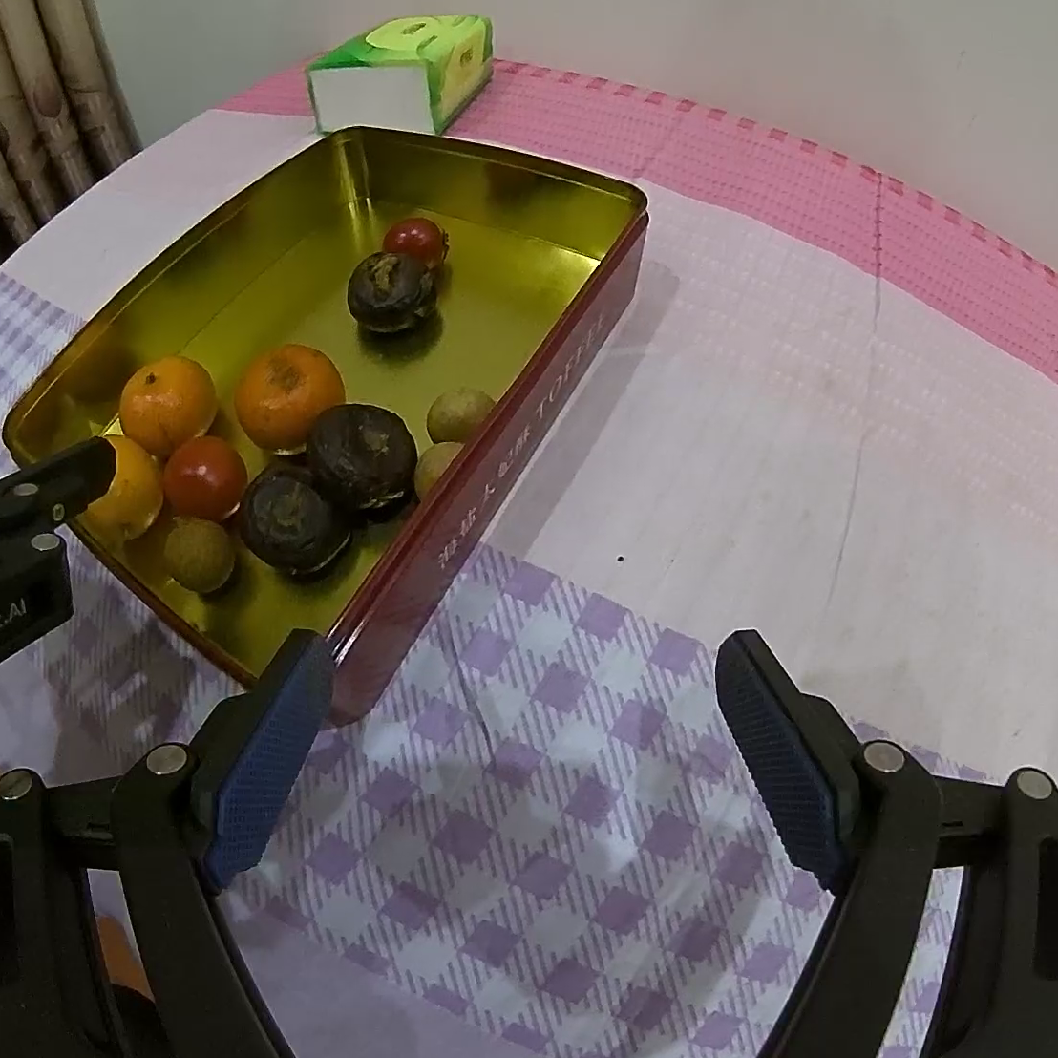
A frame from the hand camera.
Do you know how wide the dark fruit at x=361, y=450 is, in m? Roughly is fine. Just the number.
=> 0.04
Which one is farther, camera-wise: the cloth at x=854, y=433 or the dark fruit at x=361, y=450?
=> cloth
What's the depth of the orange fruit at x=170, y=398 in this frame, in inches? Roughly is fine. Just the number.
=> 8
